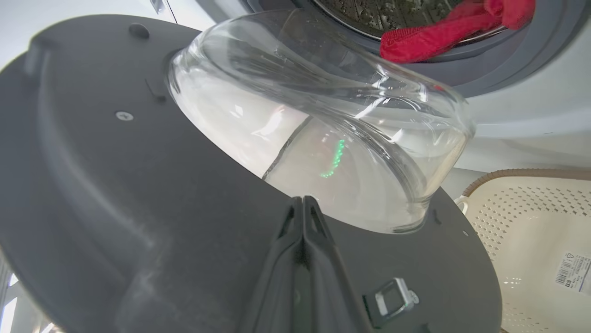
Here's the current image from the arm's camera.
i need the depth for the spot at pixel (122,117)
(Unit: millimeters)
Approximately 104 millimeters.
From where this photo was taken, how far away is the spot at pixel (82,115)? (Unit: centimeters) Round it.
Approximately 9 centimeters.
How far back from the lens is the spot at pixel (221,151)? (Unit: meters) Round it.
Approximately 0.12 meters.
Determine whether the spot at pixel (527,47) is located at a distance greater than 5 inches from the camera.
Yes.
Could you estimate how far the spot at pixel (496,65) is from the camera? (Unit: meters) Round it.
Approximately 0.23 meters.
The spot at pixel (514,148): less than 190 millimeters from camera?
No.
